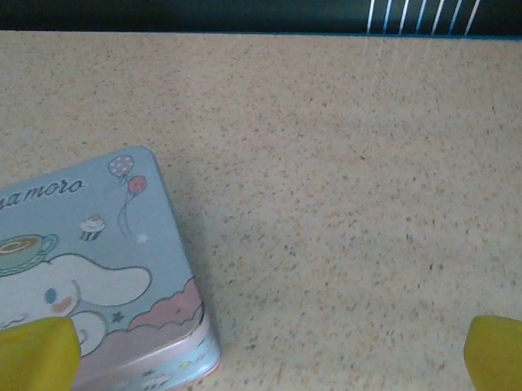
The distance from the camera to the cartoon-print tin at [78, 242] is 0.20m.
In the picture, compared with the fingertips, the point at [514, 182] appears higher.
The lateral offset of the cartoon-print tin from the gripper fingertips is 0.10m to the left.
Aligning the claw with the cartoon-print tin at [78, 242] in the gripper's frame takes 0.10m to the left and 0.04m down.
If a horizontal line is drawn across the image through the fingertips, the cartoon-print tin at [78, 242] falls above it.
